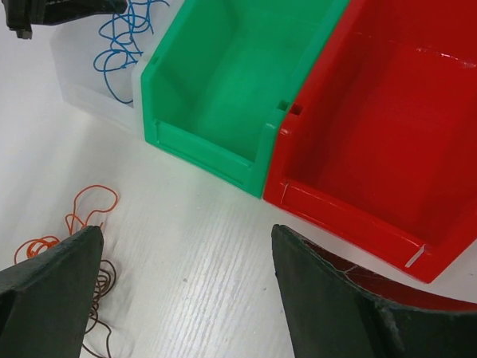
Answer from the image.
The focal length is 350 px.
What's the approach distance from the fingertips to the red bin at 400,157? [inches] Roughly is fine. 4 inches
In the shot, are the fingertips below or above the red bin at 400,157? below
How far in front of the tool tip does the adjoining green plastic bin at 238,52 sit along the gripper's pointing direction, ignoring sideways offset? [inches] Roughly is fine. 9 inches
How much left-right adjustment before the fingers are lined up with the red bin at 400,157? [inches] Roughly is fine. right by 6 inches
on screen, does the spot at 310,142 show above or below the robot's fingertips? above
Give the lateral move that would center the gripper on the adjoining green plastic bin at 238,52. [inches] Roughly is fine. right by 2 inches
